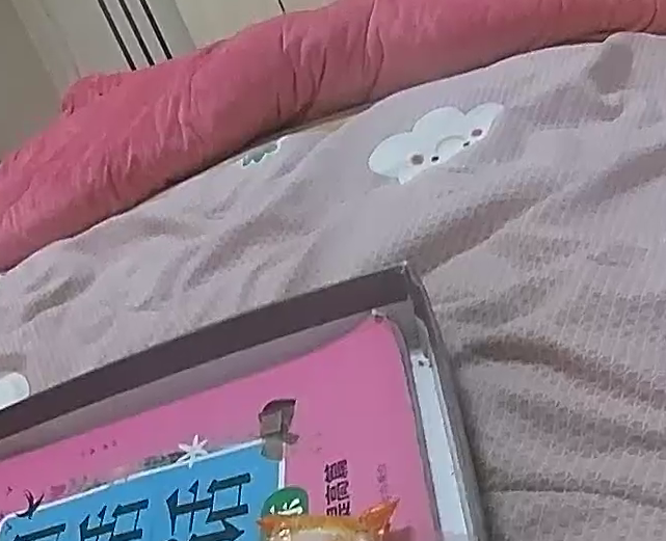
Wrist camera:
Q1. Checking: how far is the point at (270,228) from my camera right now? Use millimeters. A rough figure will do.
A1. 414

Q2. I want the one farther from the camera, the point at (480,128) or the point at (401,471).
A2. point at (480,128)

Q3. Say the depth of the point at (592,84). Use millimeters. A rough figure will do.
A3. 402

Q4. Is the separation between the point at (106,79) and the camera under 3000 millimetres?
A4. Yes

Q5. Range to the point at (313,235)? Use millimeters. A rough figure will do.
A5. 384

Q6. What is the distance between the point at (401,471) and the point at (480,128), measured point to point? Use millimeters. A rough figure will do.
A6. 279

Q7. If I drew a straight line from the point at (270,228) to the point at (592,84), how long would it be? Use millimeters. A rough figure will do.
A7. 239

